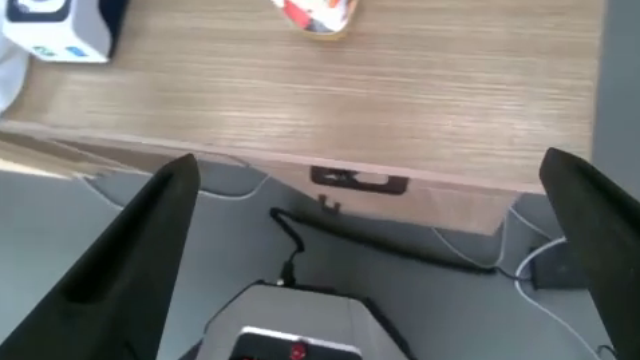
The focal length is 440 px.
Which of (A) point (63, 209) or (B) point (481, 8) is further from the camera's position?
(A) point (63, 209)

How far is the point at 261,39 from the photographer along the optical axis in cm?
42.4

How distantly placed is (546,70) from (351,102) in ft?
0.521

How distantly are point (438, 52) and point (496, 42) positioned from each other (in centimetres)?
4.7

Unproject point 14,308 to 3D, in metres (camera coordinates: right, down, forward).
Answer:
(-0.906, 0.382, 1.303)

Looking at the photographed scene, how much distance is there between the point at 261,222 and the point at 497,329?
0.620 metres

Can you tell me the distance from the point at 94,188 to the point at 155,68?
3.413 ft

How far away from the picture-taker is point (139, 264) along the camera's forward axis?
3.32 inches

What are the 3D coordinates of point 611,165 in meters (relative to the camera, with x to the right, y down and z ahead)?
(0.663, -0.034, 0.969)

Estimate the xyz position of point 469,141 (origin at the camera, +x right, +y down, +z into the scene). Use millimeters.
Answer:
(120, -31, 347)

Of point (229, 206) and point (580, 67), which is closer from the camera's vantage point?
point (580, 67)

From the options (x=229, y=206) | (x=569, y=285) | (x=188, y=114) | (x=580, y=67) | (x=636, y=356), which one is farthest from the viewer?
(x=229, y=206)

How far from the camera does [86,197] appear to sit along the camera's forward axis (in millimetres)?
1355

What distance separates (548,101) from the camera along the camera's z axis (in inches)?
13.19

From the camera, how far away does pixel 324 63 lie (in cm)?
39.8

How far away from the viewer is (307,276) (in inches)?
42.69

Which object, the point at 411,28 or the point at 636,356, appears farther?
the point at 411,28

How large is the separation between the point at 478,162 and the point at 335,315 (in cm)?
57.8

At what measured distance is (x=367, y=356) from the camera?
784mm

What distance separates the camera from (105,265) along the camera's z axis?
8.3 centimetres

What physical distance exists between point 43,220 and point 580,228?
5.191 ft

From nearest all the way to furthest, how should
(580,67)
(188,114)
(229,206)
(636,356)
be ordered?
(636,356)
(580,67)
(188,114)
(229,206)

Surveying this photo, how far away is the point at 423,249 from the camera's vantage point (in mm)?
1021
